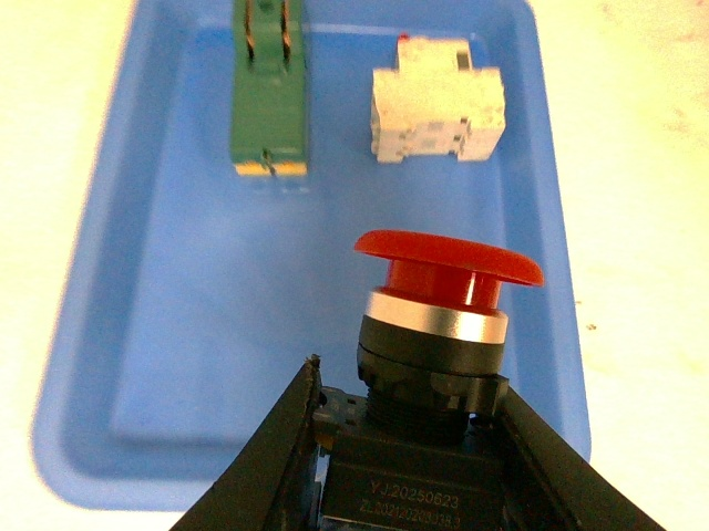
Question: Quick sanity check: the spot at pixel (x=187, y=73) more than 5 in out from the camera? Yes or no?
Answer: Yes

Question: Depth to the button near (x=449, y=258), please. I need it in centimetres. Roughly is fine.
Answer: 8 cm

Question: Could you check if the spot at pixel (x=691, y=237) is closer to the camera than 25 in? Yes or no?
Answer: Yes

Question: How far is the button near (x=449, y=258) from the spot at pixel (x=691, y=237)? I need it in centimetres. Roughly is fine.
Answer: 29 cm

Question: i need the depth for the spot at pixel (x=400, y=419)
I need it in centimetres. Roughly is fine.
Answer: 8 cm

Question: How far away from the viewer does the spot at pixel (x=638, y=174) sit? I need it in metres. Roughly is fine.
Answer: 0.30 m

